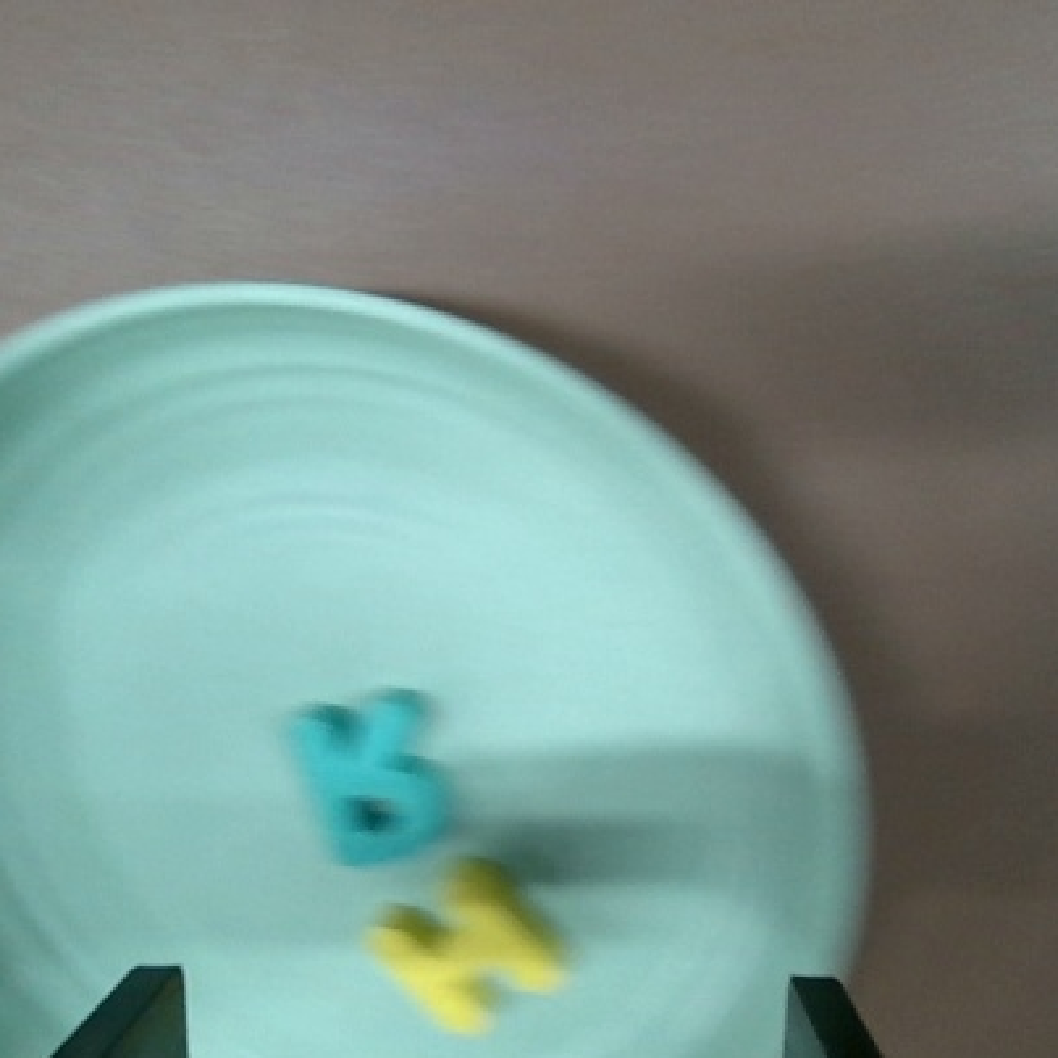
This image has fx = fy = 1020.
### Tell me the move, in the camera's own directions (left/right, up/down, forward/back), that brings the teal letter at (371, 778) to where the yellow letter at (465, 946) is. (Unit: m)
right 0.018; down 0.036; forward 0.011

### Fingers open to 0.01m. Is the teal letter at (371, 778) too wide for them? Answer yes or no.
Yes

